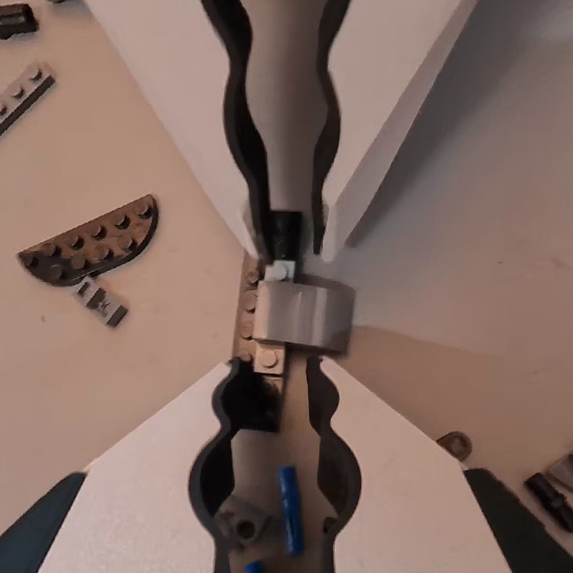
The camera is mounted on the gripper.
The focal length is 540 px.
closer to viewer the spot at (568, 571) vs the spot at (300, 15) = spot at (568, 571)
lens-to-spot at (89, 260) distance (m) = 0.175
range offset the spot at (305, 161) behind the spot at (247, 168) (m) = 0.055
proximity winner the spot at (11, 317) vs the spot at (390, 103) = spot at (390, 103)
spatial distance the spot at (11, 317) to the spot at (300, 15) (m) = 0.129
